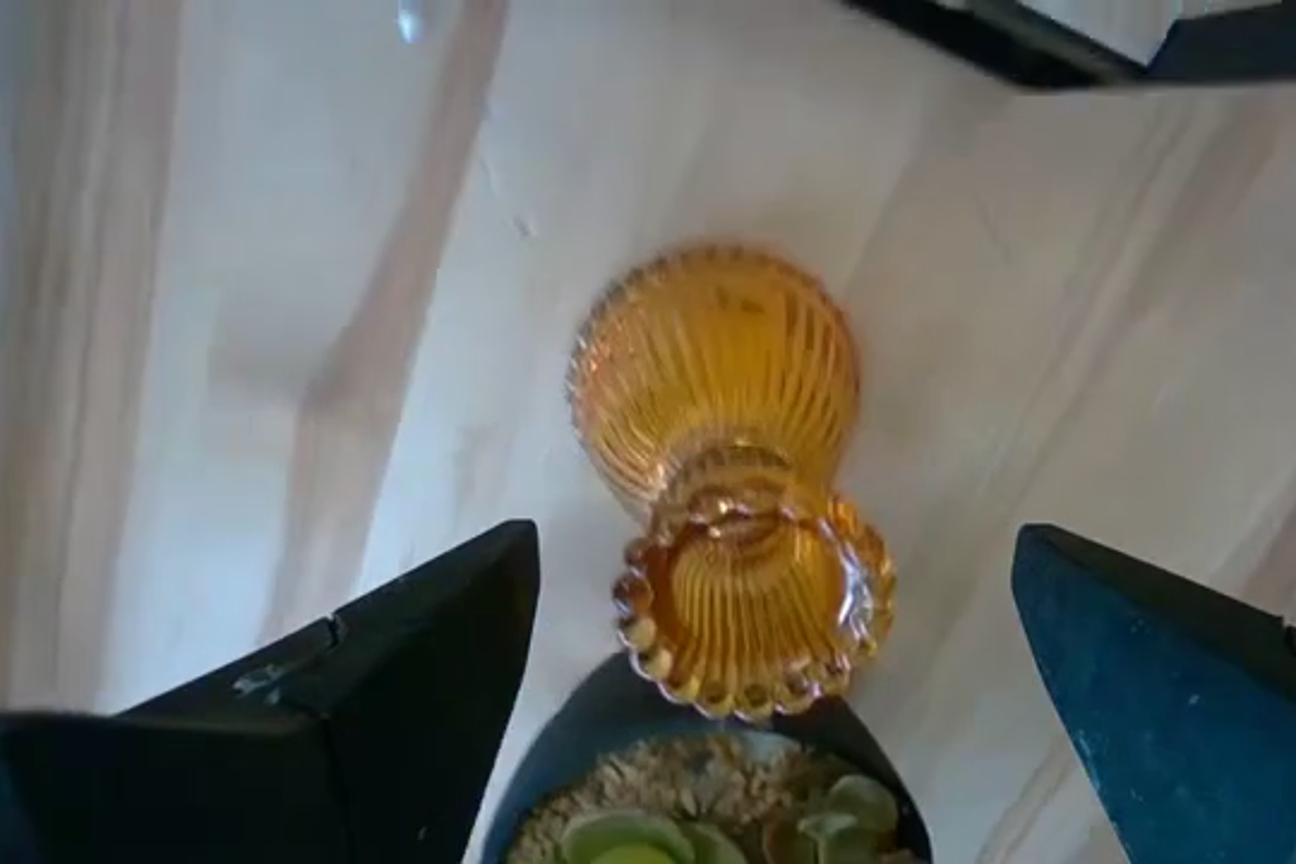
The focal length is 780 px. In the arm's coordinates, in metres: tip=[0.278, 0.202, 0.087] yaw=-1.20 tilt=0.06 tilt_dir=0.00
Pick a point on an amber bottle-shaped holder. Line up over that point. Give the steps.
Amber bottle-shaped holder: pixel (714, 375)
Going straight down, the gripper lands at: (782, 576)
Error right in the picture ≈ -0.009 m
Error up in the picture ≈ 0.019 m
Picture right, in the arm's axes = (cos(yaw), sin(yaw)) = (cos(-1.20), sin(-1.20)) = (0.362, -0.932)
Picture up, in the arm's axes = (-sin(yaw), cos(yaw)) = (0.932, 0.362)
Move = error right × picture right + error up × picture up = -0.009 × (0.362, -0.932) + 0.019 × (0.932, 0.362) = (0.014, 0.015) m
Goal = tip + move = (0.278, 0.202) + (0.014, 0.015) = (0.292, 0.217) m
Length of the move = √(0.014² + 0.015²) = 0.021 m
Lined up already (within 0.02 m)? 0.021 ≥ 0.02, so no
